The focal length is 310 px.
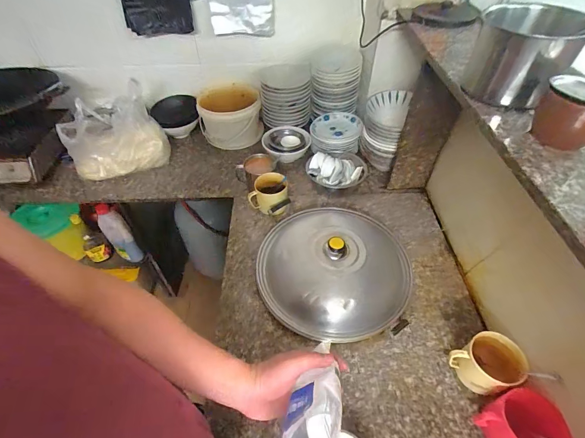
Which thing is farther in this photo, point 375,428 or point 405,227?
point 405,227

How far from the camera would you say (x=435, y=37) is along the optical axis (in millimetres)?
837

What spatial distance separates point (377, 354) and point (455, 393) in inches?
6.44

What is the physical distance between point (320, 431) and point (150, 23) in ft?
4.197

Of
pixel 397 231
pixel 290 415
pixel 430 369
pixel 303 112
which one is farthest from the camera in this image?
pixel 303 112

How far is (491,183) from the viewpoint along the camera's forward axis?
2.634 ft

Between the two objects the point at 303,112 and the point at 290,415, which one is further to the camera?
the point at 303,112

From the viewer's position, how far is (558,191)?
0.391 meters

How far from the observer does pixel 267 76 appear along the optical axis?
1.242 meters

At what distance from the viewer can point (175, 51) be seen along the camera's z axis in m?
1.165

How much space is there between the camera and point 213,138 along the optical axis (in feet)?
3.913

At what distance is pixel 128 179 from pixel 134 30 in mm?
531

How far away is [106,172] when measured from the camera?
1058 millimetres

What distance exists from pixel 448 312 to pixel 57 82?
1.512m

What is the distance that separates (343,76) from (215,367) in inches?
38.45

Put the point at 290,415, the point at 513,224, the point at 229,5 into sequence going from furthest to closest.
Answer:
1. the point at 229,5
2. the point at 513,224
3. the point at 290,415

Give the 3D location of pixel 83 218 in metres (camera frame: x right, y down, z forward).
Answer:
(-0.794, -0.002, 1.167)

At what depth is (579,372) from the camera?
0.545 m

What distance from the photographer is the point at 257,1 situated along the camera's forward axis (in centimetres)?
111.9

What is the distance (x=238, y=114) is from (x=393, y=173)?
1.855 feet

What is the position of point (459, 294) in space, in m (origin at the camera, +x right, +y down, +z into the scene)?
(0.415, 0.188, 0.787)

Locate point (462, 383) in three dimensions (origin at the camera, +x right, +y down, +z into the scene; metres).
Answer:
(0.349, 0.338, 0.648)

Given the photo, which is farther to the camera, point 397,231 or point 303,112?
point 303,112
